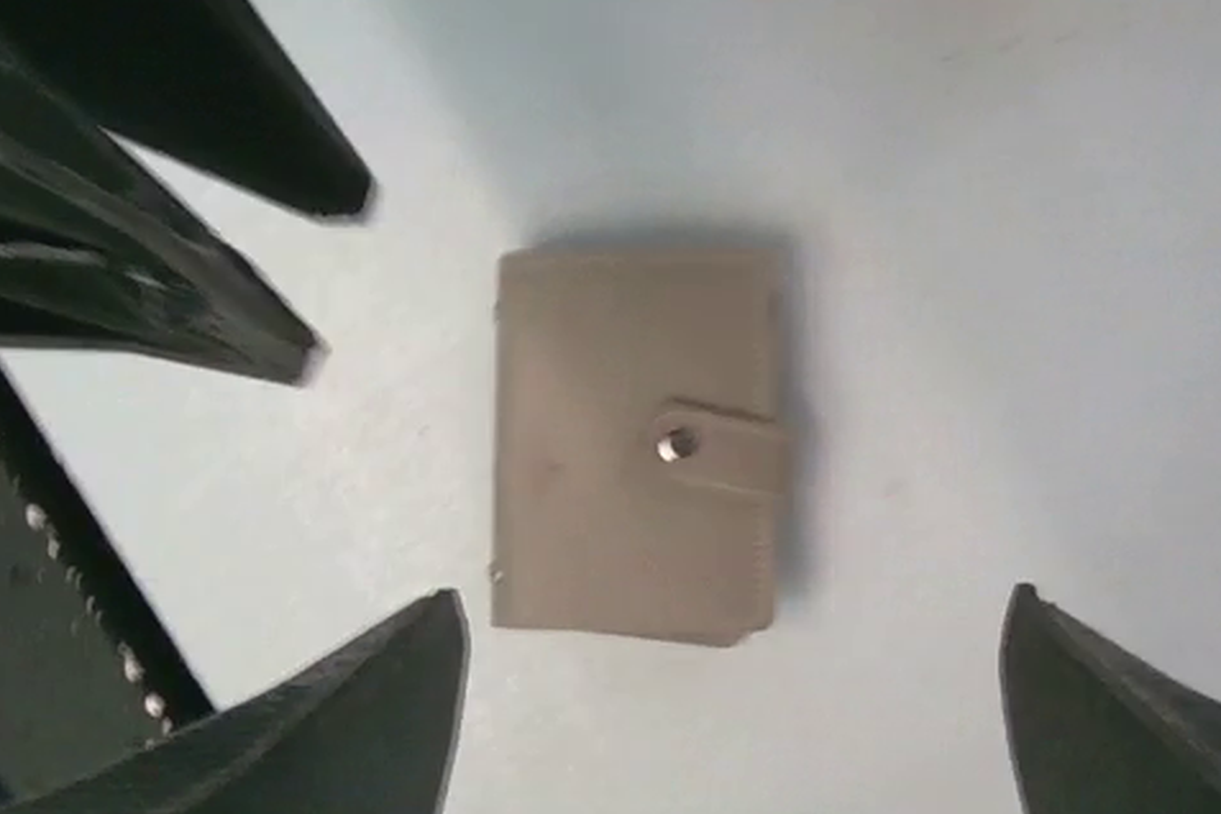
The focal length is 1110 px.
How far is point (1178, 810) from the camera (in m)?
0.09
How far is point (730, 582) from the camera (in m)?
0.30
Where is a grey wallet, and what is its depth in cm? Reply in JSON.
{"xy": [646, 454], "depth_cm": 30.1}
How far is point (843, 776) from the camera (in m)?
0.32
